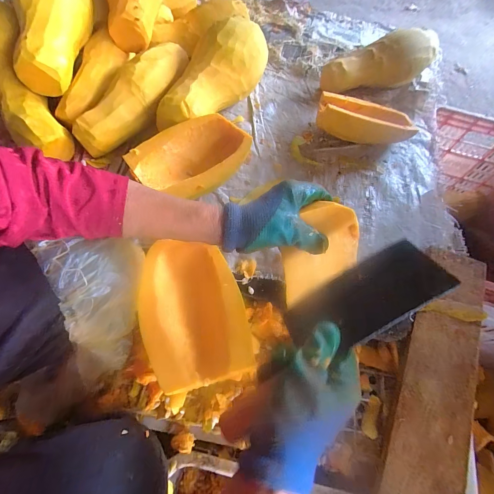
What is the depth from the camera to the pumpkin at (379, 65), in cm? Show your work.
Edge pixels: (320, 90), (437, 35)
Real size across the view ≈ 31.7 cm
Apparent size = √((437 − 320)² + (90 − 35)²) = 129 px
Focal length ≈ 260 px
Depth = focal length × real size / apparent size = 260 × 31.7 / 129 = 63.9 cm
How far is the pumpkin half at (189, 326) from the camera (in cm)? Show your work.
Edge pixels: (177, 240), (177, 393)
Real size across the view ≈ 21.3 cm
Apparent size = 393 − 240 = 153 px
Depth = focal length × real size / apparent size = 260 × 21.3 / 153 = 36.2 cm
